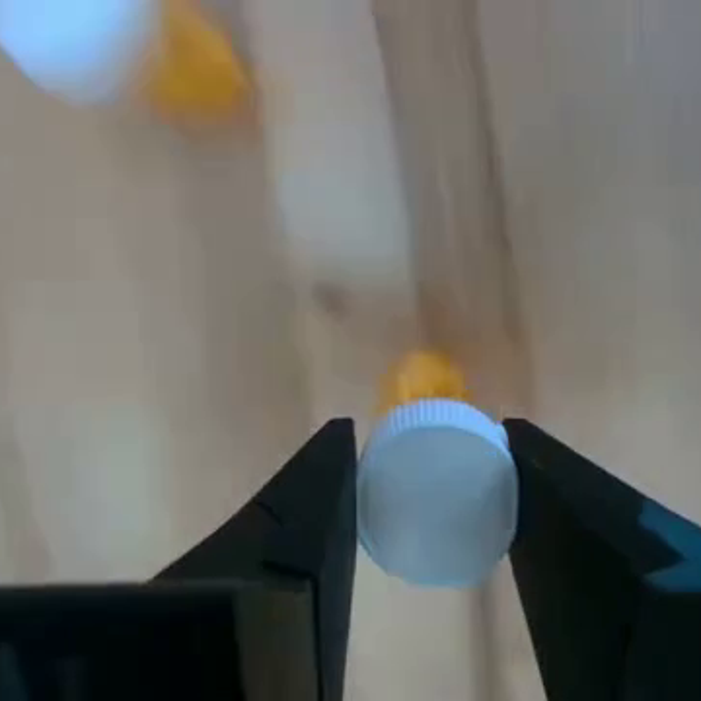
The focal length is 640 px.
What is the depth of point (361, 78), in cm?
14.9
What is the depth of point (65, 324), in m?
0.17
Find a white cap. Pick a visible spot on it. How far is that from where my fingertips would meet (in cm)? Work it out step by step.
Where the fingertips would meet: at (447, 457), depth: about 10.9 cm
White cap: at (437, 470), depth: about 8.8 cm
Ahead = object depth - fingertip depth = 8.8 - 10.9 = -2.1 cm
Right of the fingertips: about -0.3 cm
Down from the fingertips: about -0.2 cm
Total distance = sqrt(ahead^2 + right^2 + down^2) = sqrt((-2.1)^2 + (-0.3)^2 + (-0.2)^2) = 2.1 cm
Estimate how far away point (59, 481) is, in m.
0.18
